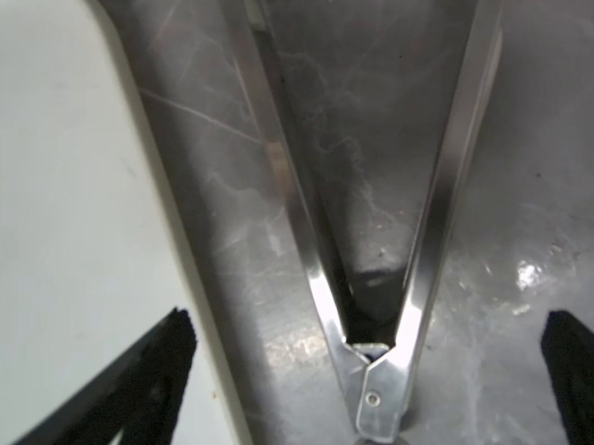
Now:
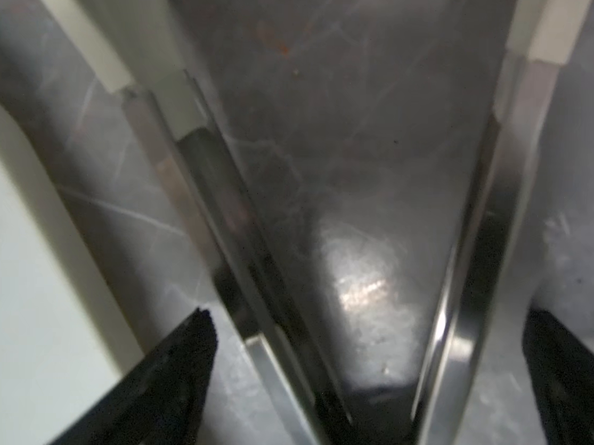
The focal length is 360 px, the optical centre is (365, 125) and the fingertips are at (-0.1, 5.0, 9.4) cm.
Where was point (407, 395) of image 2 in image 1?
[398, 278]
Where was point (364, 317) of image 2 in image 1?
[368, 205]
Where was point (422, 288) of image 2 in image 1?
[415, 179]
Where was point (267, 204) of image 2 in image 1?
[298, 104]
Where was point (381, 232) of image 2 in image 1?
[385, 131]
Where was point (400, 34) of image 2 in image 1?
out of view
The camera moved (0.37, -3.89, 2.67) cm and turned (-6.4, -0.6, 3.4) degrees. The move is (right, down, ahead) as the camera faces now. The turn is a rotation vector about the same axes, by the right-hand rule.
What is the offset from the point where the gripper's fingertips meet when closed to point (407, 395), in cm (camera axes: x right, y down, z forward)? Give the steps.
In image 1: (398, 278)
Lens distortion: small
Without the rotation = (398, 278) rotated by (6.4, 0.6, -3.4) degrees = (408, 230)
Parallax in y = 230 - 395 = -165 px
Pixels from centre = 230 - 125 = 105 px
Depth = (focal length * move down - pixels from centre * move ahead) / parallax = (360 * (-3.89) - 105 * 2.67) / (-165) = (-1400.4 - 280.35) / (-165) = -1680.75 / (-165) = 10.2 cm
Right of the camera ≈ 1.2 cm
Down from the camera ≈ 7.2 cm
Offset = (right, down, depth) - fingertips = (1.2, 7.2, 10.2) - (-0.1, 5.0, 9.4) = (1.3, 2.2, 0.8) cm
If I closed now, would that point be between the fingertips? no
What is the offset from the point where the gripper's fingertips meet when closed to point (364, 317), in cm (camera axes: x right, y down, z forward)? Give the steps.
In image 1: (368, 205)
Lens distortion: small
Without the rotation = (368, 205) rotated by (6.4, 0.6, -3.4) degrees = (375, 163)
Parallax in y = 163 - 317 = -154 px
Pixels from centre = 163 - 125 = 38 px
Depth = (focal length * move down - pixels from centre * move ahead) / parallax = (360 * (-3.89) - 38 * 2.67) / (-154) = (-1400.4 - 101.46) / (-154) = -1501.86 / (-154) = 9.8 cm
Right of the camera ≈ 0.0 cm
Down from the camera ≈ 4.9 cm
Offset = (right, down, depth) - fingertips = (0.0, 4.9, 9.8) - (-0.1, 5.0, 9.4) = (0.1, -0.1, 0.4) cm
If I closed now, would that point be between the fingertips? yes
